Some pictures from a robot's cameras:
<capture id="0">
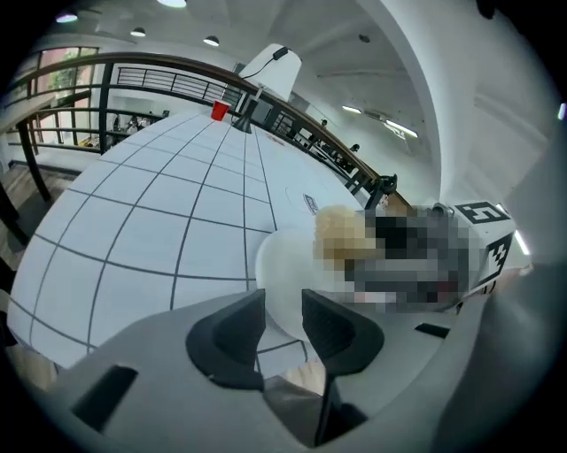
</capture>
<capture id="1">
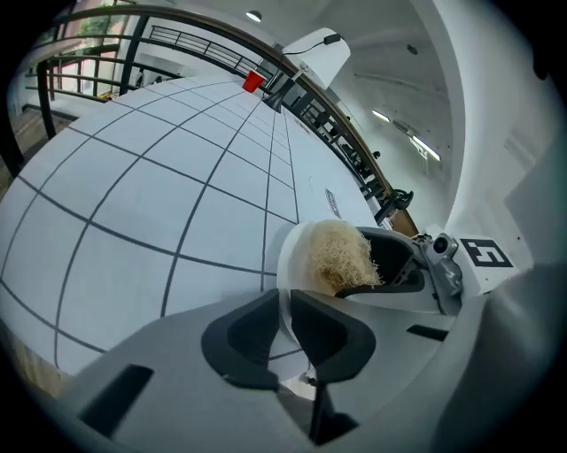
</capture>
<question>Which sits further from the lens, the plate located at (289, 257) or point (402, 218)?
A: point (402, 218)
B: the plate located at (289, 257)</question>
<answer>A</answer>
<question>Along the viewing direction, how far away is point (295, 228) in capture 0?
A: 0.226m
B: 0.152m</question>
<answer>A</answer>
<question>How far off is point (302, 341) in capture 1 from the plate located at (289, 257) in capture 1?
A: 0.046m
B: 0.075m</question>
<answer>B</answer>
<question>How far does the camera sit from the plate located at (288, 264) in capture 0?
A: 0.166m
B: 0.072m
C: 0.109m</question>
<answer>A</answer>
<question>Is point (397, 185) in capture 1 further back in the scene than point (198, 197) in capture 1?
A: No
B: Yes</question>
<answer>B</answer>
